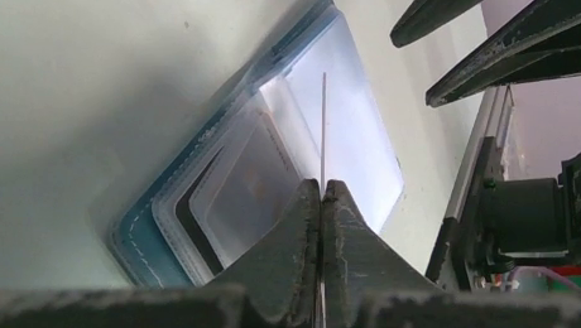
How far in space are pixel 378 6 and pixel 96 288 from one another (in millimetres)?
242

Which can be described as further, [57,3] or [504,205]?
[504,205]

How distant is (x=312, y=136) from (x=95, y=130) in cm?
8.9

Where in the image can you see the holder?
(150,246)

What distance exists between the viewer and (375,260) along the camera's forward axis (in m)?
0.090

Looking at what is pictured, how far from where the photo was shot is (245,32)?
196 mm

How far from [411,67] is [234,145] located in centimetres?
22.5

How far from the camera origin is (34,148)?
123 mm

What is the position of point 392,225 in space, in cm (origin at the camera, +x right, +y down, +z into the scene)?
(5.7, 3.4, 30.1)

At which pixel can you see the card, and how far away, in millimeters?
(323,120), 214 millimeters

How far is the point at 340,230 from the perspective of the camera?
10.5 cm

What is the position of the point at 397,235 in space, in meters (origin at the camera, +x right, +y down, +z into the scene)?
(0.061, 0.040, 0.307)

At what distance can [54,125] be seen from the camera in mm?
128

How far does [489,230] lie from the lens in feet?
1.458

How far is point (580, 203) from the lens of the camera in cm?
40.1

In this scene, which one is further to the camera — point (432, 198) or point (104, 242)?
point (432, 198)

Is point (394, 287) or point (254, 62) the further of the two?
point (254, 62)

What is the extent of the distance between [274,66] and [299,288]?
0.419 feet

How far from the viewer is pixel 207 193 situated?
15.4 cm
